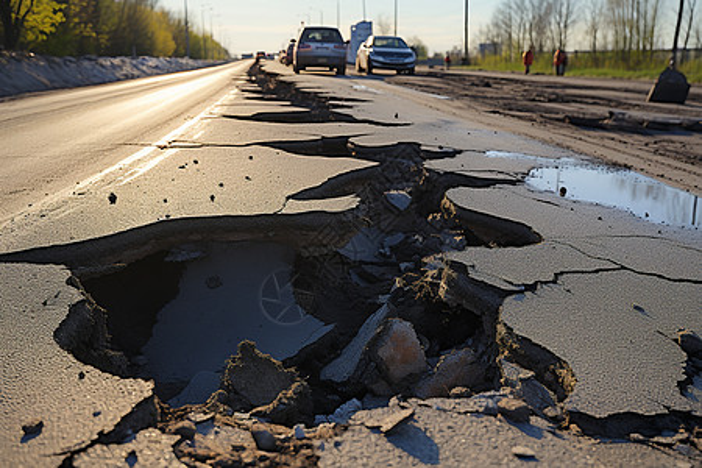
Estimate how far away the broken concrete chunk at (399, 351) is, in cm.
208.6
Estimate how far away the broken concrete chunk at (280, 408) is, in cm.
181.4
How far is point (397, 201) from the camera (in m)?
4.121
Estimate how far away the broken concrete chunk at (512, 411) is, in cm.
156.6
